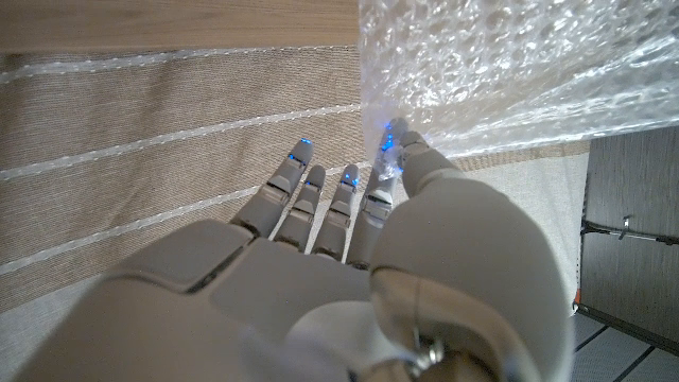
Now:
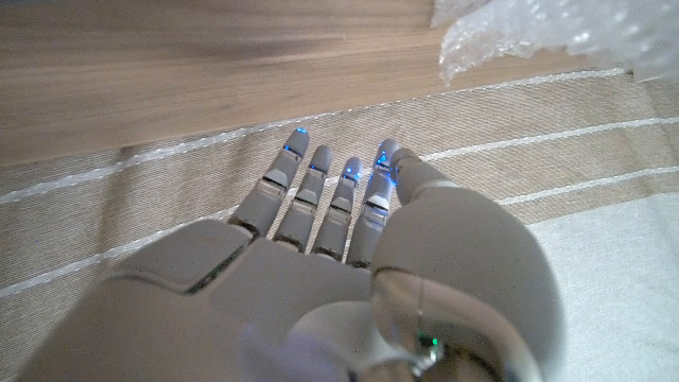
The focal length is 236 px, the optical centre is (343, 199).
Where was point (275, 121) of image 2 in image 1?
[199, 49]
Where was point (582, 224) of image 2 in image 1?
[486, 178]
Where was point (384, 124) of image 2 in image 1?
[317, 68]
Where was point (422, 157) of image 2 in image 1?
[353, 106]
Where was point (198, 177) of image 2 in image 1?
[112, 101]
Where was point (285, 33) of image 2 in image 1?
out of view
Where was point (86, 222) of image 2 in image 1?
out of view
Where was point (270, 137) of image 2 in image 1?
[195, 66]
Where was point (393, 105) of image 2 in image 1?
[325, 50]
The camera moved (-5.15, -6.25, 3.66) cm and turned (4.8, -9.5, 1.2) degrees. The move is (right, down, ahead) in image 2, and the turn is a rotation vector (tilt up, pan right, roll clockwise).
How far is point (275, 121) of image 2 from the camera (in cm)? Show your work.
Match in image 1: (199, 49)
Lens distortion: small, but non-square pixels can throw off triangulation
Depth: about 37.3 cm
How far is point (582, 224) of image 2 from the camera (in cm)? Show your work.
Match in image 1: (486, 178)
Lens distortion: small
Corrected for the turn = (486, 178) rotated by (-4.8, 9.5, -1.2) degrees = (545, 193)
Shift in x = 545 - 582 = -37 px
Pixels from centre = 545 - 343 = 202 px
Depth = (focal length * move right - pixels from centre * move ahead) / shift = (236 * (-5.15) - 202 * 3.66) / (-37) = (-1215.4 - 739.32) / (-37) = -1954.72 / (-37) = 52.8 cm
